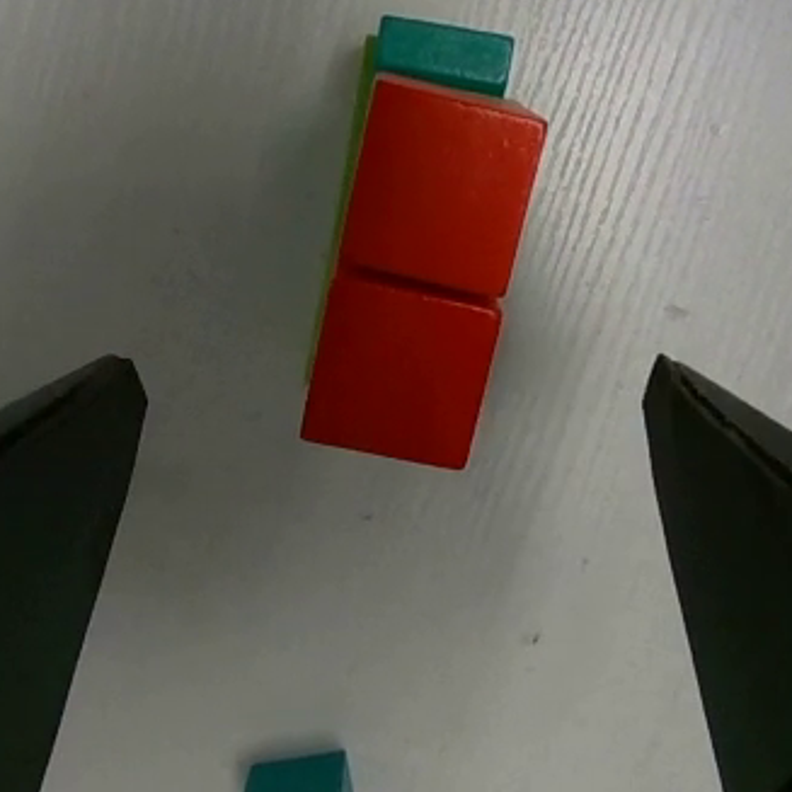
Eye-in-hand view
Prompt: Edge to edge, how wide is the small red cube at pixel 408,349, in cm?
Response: around 2.4 centimeters

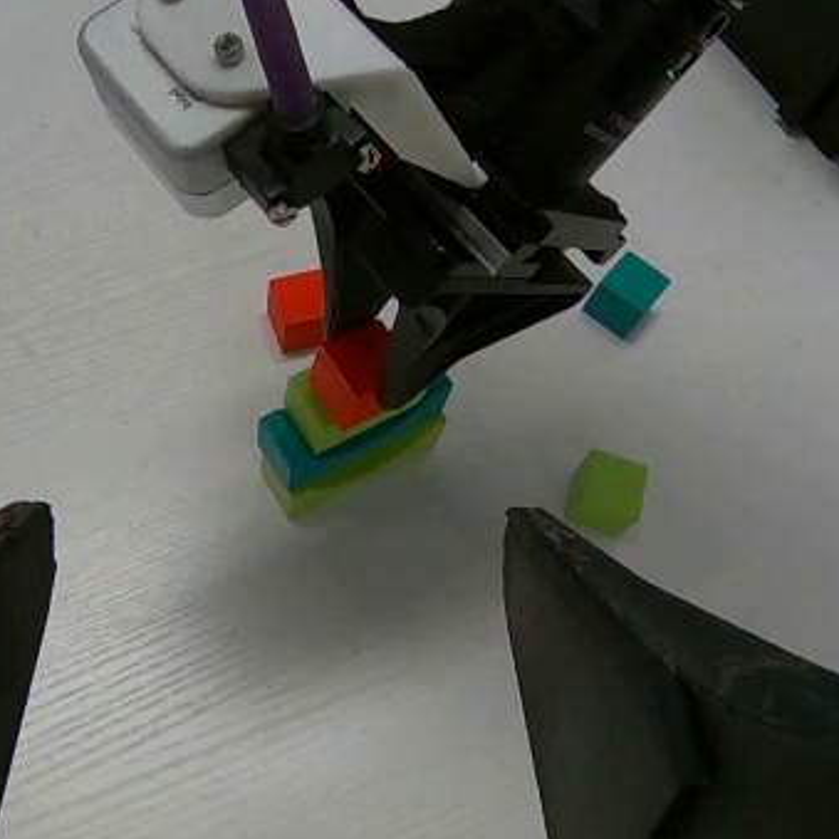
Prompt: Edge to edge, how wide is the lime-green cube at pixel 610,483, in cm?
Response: around 2.9 centimeters

